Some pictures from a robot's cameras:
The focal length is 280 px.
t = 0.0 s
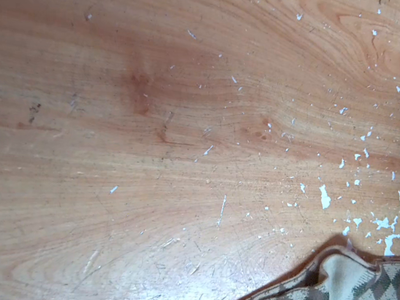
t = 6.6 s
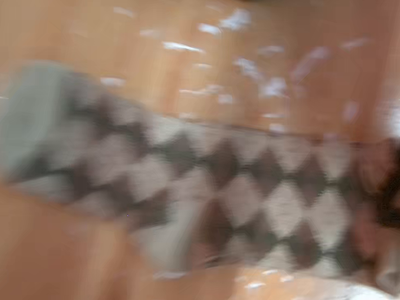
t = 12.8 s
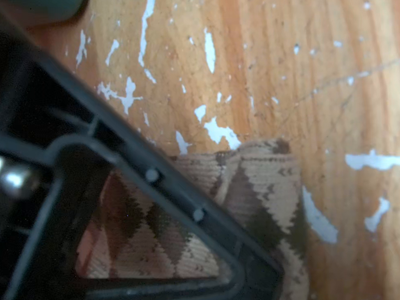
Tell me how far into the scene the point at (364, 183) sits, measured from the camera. 2.9 inches.
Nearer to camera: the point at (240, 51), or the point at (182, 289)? The point at (182, 289).
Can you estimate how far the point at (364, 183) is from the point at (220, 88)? 2.6 inches.
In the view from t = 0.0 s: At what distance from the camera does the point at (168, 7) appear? 8.0 inches.
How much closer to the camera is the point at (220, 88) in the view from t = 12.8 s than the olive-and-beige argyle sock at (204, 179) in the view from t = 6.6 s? 3.3 inches.
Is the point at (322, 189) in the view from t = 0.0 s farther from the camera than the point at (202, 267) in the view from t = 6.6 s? Yes.
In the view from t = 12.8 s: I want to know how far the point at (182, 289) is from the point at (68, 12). 6.6 inches.
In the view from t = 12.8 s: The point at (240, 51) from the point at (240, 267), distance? 2.9 inches.
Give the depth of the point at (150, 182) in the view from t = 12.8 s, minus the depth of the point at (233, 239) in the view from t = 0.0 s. -5.4 inches.
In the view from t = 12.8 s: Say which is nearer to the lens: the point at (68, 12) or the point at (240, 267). The point at (240, 267).
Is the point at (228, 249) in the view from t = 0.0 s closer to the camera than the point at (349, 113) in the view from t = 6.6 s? No.
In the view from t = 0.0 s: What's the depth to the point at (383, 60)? 9.2 inches.
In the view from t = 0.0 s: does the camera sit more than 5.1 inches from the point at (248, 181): Yes.
